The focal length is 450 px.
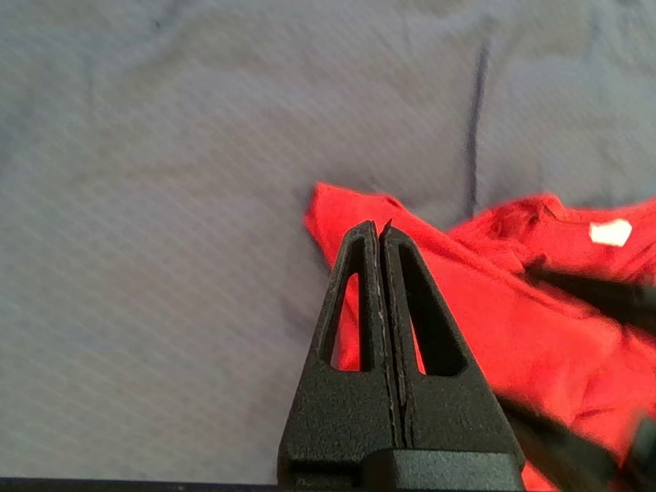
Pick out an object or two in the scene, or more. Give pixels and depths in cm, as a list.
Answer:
- small white tag [609, 233]: 32.8 cm

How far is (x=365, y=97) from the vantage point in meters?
0.28

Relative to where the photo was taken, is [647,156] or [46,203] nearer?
[46,203]

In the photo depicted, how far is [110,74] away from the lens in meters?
0.21

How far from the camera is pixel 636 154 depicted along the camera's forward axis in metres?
0.36

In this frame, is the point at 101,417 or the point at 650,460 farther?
the point at 101,417

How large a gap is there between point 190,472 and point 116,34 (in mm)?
218

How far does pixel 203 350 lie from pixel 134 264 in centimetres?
5.4

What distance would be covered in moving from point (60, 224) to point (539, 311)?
26.0 cm

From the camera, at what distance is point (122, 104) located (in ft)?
0.71

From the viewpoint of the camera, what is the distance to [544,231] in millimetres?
304

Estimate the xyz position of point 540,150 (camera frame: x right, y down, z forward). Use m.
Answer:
(0.154, -0.069, 0.322)

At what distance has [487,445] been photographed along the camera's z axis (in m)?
0.07

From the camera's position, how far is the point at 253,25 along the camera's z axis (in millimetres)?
249

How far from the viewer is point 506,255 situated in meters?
0.28

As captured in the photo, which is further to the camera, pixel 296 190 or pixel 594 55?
pixel 594 55

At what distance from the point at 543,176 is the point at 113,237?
0.927 ft

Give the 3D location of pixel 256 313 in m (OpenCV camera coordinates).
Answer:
(-0.038, 0.036, 0.237)
